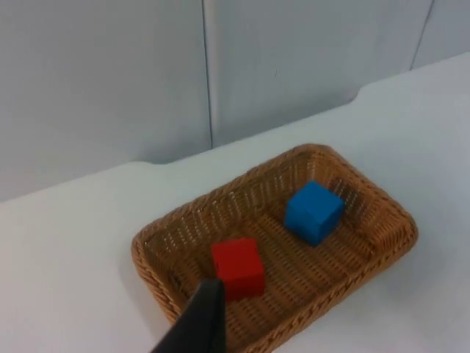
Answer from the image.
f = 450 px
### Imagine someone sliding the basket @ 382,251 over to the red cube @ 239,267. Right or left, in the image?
Left.

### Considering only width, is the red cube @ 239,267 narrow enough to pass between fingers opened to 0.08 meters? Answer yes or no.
Yes.

